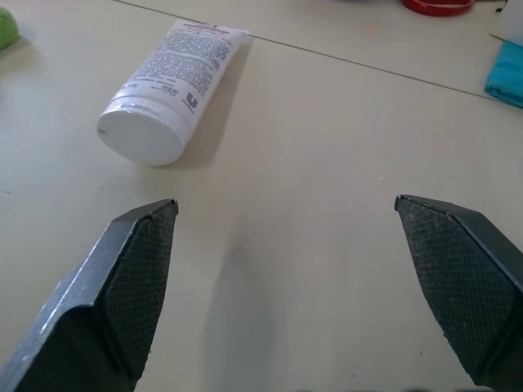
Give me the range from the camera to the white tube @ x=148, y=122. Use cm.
14.8 cm

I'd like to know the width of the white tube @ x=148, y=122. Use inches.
1.6 in

